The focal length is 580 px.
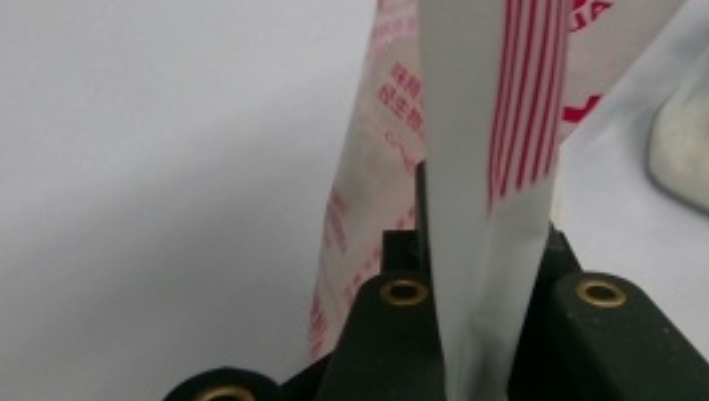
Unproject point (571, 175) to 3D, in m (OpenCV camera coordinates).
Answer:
(0.112, -0.013, 0.290)

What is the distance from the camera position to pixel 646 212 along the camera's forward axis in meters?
0.285

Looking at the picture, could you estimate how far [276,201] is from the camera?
0.247 meters

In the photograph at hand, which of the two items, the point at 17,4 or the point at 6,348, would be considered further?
the point at 17,4

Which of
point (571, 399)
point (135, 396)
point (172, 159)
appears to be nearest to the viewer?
point (571, 399)

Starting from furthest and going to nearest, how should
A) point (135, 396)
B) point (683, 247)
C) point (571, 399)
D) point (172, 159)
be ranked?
point (683, 247) → point (172, 159) → point (135, 396) → point (571, 399)

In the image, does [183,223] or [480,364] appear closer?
[480,364]

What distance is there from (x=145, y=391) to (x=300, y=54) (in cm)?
18.3

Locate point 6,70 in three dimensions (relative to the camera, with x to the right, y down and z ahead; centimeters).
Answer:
(-15.0, -5.7, 26.4)

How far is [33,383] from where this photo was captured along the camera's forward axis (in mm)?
192

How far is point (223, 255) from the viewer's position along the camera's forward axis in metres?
0.227

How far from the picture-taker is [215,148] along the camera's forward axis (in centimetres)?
25.9

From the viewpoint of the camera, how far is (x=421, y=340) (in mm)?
67

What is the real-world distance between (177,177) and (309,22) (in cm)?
13.0

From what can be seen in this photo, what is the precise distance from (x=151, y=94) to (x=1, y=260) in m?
0.095

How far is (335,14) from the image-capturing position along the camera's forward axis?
33.4 cm

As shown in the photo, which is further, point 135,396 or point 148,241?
point 148,241

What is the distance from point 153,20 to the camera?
0.301 m

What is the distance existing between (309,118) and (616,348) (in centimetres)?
23.1

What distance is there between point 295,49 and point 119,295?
158mm

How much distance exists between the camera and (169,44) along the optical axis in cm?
29.4

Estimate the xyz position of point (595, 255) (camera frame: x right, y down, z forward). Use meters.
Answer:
(0.112, 0.026, 0.262)

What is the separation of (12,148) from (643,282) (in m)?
0.274
